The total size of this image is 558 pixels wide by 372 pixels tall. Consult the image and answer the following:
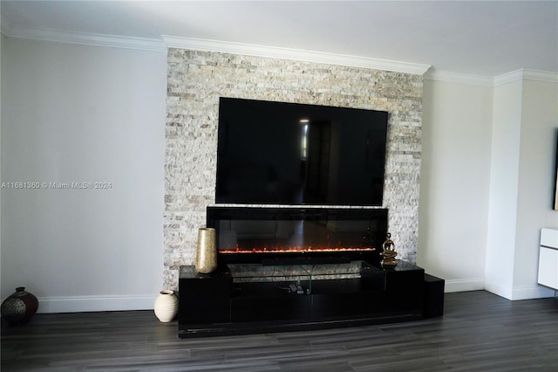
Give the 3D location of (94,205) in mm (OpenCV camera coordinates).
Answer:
(-1793, 191, 3494)

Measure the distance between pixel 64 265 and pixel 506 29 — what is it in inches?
177

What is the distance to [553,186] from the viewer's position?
435 cm

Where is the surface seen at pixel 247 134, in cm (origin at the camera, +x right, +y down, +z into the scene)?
(-31, -50, 353)

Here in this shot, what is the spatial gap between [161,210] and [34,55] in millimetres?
1859

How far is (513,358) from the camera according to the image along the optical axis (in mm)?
2822

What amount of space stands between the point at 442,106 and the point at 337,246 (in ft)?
7.02

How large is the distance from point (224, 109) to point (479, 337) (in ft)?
10.2

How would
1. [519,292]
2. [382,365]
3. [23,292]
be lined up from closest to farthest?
[382,365]
[23,292]
[519,292]

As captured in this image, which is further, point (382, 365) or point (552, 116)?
point (552, 116)

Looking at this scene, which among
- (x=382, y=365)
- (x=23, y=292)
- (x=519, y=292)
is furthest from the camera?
(x=519, y=292)

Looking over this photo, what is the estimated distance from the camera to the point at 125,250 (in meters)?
3.57

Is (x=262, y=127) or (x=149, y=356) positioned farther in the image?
(x=262, y=127)

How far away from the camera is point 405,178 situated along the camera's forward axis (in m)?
4.01

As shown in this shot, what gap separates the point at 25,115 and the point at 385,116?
3.56m

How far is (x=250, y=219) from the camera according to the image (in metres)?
3.55

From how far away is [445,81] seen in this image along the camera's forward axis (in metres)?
4.32

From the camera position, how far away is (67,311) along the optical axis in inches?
136

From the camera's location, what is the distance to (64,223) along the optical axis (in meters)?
3.45

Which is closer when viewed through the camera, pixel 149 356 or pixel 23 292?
pixel 149 356

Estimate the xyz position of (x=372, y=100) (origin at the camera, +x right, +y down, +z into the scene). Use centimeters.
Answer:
(101, -92, 388)

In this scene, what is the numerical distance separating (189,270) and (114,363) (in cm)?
93

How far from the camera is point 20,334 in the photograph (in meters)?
2.96
